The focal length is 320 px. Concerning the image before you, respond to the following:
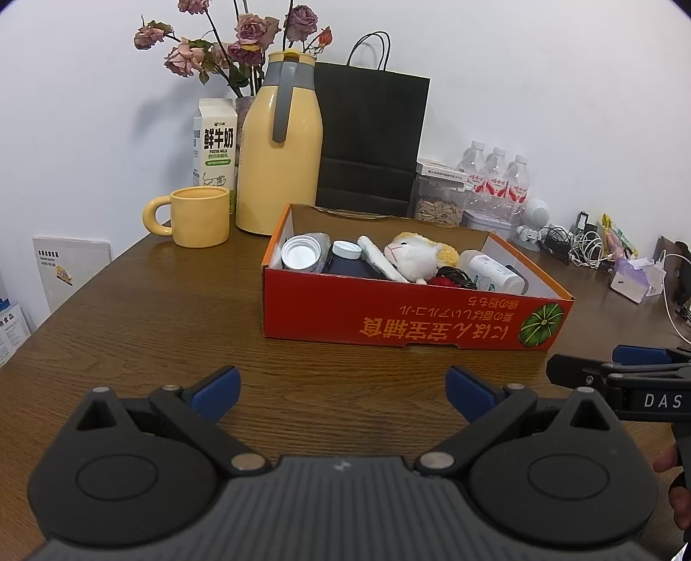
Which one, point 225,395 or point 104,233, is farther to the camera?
point 104,233

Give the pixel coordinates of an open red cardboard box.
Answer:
(388,322)

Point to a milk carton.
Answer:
[214, 143]

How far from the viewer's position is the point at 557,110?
0.621m

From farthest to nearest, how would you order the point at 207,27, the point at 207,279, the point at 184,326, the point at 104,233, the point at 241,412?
the point at 104,233
the point at 207,27
the point at 207,279
the point at 184,326
the point at 241,412

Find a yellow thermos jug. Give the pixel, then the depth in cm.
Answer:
(281,146), 45.2 cm

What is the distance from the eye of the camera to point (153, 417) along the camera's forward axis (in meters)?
0.078

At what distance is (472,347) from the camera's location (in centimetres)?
30.8

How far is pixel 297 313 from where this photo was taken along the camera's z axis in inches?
10.74

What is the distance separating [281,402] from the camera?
22.3cm

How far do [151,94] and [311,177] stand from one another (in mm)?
542

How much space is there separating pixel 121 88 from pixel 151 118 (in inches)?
6.01

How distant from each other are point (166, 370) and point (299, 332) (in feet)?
0.398

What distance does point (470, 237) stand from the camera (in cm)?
48.9

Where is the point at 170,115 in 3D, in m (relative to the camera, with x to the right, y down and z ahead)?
(-0.431, -0.432, 0.635)

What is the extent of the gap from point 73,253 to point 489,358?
45.84 inches

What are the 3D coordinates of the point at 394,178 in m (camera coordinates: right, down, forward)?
(0.103, -0.220, 0.614)

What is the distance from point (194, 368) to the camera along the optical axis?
0.780 feet

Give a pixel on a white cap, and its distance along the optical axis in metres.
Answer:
[346,249], 0.320 metres

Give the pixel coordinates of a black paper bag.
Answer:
(369, 138)

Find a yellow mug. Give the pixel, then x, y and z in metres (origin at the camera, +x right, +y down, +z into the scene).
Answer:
(199,215), at (-0.207, -0.105, 0.424)

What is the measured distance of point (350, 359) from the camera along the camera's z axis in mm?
278

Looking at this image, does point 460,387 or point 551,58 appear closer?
point 460,387
